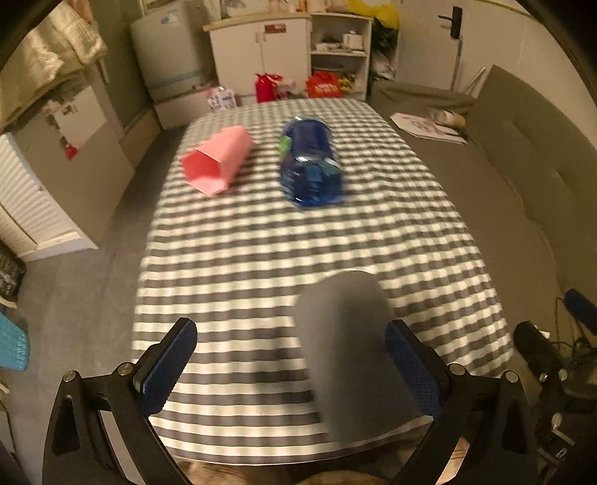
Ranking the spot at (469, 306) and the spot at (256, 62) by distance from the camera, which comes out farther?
The spot at (256, 62)
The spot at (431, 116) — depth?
76.7 cm
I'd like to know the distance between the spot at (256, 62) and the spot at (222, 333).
183.6 cm
